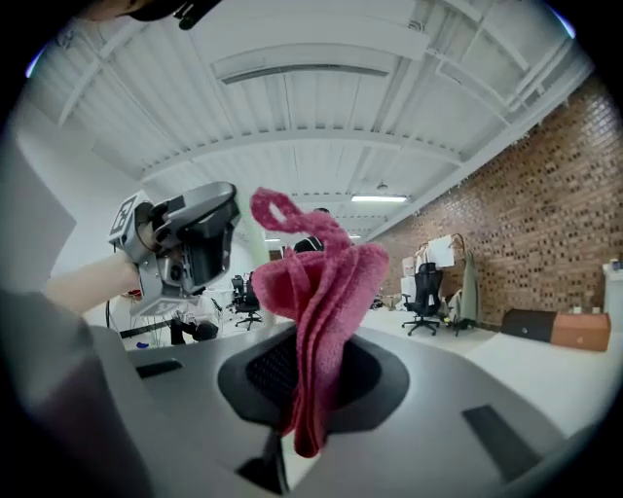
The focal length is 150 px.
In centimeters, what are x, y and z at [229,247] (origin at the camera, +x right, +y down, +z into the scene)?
(-12.2, -0.3, 19.0)

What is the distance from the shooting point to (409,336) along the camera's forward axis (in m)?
1.912

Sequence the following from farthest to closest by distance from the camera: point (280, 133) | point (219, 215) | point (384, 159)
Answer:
point (384, 159), point (280, 133), point (219, 215)

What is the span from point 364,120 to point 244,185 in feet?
8.198

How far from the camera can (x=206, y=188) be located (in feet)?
0.442

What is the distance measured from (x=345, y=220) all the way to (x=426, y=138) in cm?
359.2

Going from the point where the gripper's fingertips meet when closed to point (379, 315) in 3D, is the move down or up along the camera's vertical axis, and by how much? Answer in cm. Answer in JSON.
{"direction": "down", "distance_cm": 155.4}

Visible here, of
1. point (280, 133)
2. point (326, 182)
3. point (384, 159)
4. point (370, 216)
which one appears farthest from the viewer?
point (370, 216)

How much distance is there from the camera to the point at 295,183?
2.879 m

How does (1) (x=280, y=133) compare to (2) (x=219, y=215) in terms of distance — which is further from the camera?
(1) (x=280, y=133)

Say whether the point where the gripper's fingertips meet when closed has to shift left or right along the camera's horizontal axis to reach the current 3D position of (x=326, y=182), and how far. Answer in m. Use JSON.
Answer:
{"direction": "right", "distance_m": 0.235}

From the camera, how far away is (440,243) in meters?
2.079

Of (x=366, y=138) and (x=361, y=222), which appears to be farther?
(x=361, y=222)

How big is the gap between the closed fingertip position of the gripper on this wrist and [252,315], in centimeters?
350.0

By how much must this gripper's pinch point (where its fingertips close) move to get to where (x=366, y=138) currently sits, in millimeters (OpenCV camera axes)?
(685, -1535, 1514)

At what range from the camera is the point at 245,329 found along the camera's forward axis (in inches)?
103.05

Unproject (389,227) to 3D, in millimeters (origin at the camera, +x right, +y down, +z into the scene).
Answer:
(2461, -747, 4528)

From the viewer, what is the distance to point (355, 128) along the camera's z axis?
5.271ft

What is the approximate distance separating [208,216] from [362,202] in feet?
13.383

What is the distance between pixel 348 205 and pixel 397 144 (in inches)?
92.79

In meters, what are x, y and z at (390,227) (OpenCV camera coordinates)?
(2.474, -0.741, 4.485)

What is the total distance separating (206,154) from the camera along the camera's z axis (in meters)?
1.587

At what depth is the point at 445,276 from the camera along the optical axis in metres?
2.288

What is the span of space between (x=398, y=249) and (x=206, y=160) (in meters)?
5.031

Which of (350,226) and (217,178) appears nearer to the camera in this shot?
(217,178)

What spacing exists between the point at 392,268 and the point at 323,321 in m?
5.005

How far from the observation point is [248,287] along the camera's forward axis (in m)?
3.267
